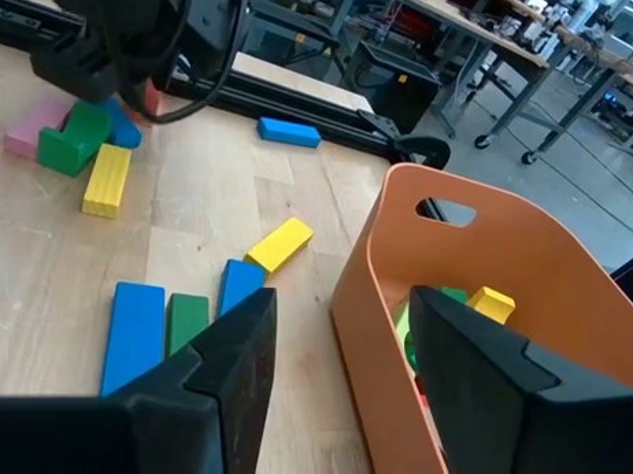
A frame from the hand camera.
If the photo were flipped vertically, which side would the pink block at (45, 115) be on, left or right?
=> left
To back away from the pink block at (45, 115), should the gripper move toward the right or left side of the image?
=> right
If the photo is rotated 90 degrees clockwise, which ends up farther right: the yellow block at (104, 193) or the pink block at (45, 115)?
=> the pink block
